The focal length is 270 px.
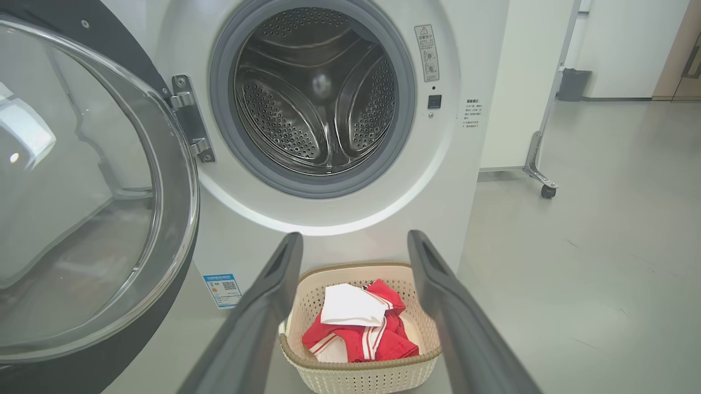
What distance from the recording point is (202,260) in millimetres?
575

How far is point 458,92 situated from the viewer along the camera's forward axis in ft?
1.434

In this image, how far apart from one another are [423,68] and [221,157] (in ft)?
1.242

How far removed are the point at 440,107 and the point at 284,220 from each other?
361 millimetres

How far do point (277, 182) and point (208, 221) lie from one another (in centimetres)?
16.2

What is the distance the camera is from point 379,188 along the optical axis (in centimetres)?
53.0

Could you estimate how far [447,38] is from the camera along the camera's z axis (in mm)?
397

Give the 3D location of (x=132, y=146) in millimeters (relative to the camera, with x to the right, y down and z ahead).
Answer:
(-260, -74, 309)

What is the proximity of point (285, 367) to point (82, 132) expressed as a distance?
1.564ft

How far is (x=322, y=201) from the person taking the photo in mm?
543

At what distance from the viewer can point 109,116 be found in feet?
0.951

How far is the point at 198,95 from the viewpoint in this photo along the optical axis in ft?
1.395

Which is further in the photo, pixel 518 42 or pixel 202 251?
pixel 518 42

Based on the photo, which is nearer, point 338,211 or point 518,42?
point 338,211

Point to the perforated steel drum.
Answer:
(315,109)

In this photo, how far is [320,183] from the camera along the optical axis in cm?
52.7

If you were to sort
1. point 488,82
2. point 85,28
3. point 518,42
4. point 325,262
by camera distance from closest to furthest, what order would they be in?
point 85,28 → point 488,82 → point 325,262 → point 518,42

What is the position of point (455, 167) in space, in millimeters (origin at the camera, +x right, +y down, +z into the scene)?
(198, -80, 506)
